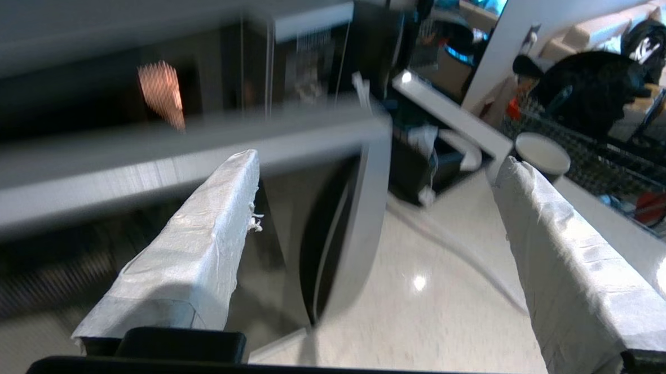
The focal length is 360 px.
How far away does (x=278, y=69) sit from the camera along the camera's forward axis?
234 mm

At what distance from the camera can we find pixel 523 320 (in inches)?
17.35

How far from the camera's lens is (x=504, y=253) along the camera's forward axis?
509 millimetres

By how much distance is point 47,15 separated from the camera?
9.01 inches

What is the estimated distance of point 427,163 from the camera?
482mm

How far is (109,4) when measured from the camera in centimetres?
24.4

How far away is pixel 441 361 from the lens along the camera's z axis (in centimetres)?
39.3

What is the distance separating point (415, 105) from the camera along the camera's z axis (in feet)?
2.315

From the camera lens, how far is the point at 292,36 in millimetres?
224
